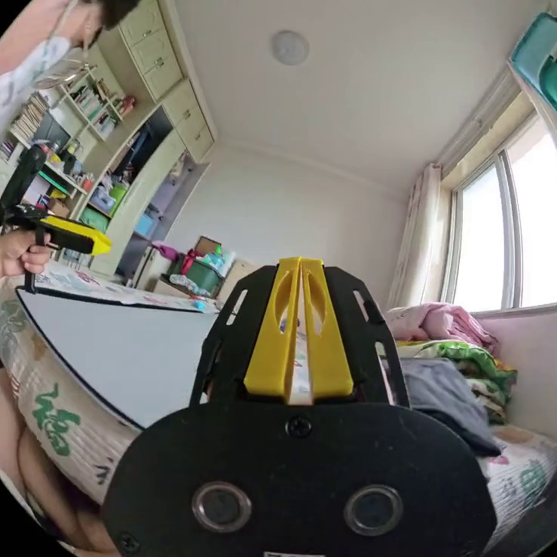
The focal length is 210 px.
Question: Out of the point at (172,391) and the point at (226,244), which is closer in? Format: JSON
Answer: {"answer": "point at (172,391)"}

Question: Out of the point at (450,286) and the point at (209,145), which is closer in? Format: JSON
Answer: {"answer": "point at (450,286)"}

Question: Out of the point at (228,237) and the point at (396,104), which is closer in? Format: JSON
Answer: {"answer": "point at (396,104)"}

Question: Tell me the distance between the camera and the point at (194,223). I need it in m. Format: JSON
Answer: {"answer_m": 2.85}

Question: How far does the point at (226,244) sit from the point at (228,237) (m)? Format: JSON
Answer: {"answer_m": 0.10}

